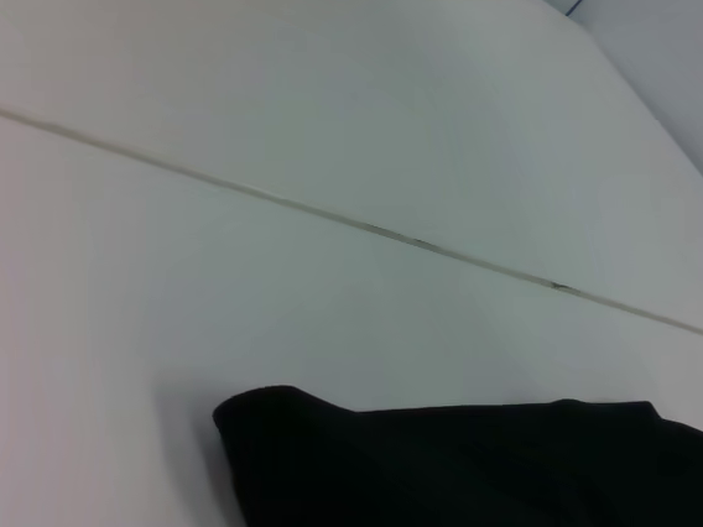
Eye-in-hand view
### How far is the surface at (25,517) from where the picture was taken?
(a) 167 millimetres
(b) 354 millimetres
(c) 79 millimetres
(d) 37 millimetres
a

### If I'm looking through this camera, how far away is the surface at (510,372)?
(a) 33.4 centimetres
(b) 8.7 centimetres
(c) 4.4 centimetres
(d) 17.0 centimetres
a

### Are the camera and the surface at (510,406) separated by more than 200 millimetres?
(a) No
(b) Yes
b

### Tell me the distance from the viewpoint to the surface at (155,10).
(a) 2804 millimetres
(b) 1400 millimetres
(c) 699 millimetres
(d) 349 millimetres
d

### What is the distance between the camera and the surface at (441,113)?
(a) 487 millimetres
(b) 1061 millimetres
a

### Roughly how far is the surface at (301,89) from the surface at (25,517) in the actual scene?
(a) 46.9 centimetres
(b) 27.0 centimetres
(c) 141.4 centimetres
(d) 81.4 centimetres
b

